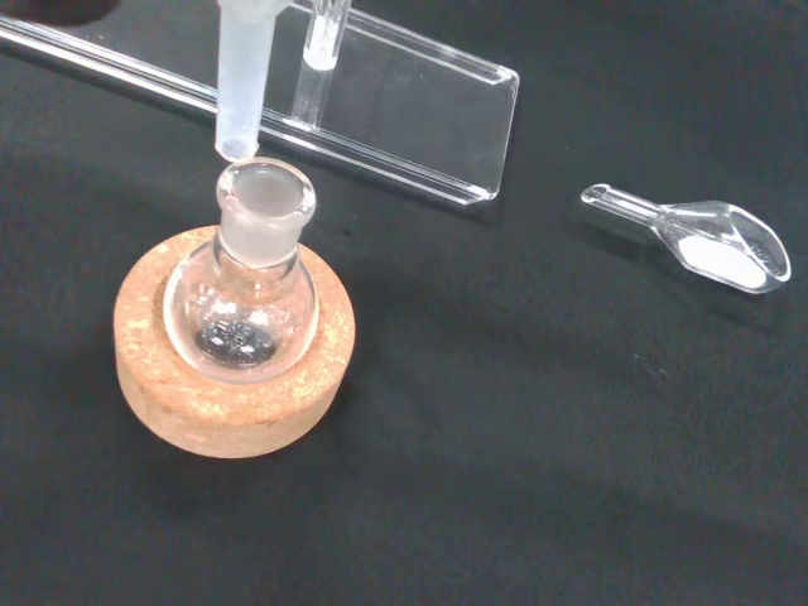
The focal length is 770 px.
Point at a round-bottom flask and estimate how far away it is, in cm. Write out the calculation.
Pixel: (240, 303)
Opposite edges: (174, 270), (306, 270)
Size in the image = 306 - 174 = 132 px
Physical size ≈ 4.1 cm
Distance from the camera = focal length × physical size / size in the image = 770 × 4.1 / 132 = 23.9 cm
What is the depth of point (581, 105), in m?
0.423
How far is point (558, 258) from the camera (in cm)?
35.6
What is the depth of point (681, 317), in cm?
35.8
